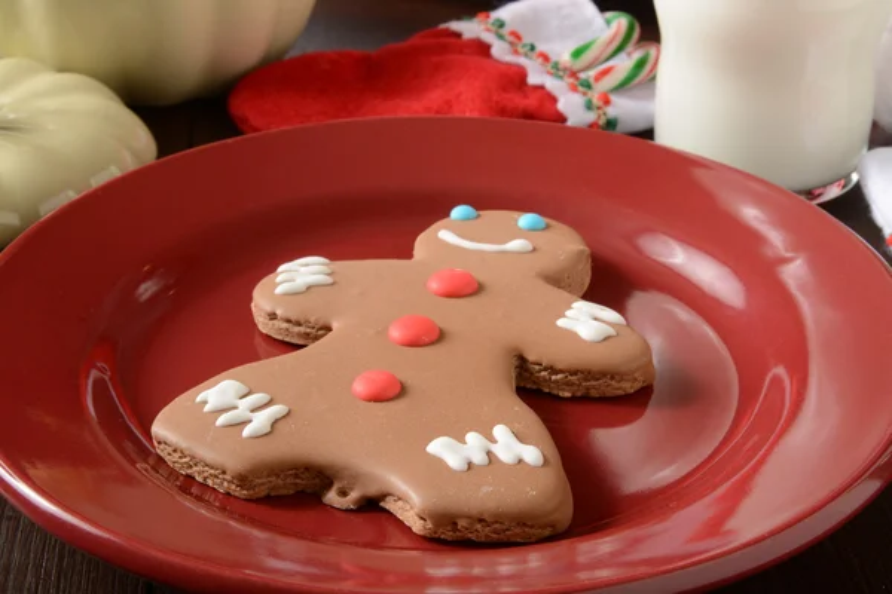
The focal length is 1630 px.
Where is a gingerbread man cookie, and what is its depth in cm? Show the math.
Location: (415, 380)
Edge pixels: (161, 452), (629, 327)
Apparent size = √((629 - 161)² + (452 - 327)²) = 484 px
Physical size ≈ 10.9 cm
Depth = focal length · physical size / apparent size = 1630 · 10.9 / 484 = 36.7 cm
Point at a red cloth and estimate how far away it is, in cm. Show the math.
Location: (390, 85)
Edge pixels: (232, 91), (550, 94)
Apparent size = √((550 - 232)² + (94 - 91)²) = 318 px
Physical size ≈ 10.3 cm
Depth = focal length · physical size / apparent size = 1630 · 10.3 / 318 = 52.8 cm
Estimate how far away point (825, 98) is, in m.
0.459
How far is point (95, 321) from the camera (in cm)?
40.4
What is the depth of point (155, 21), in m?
0.504
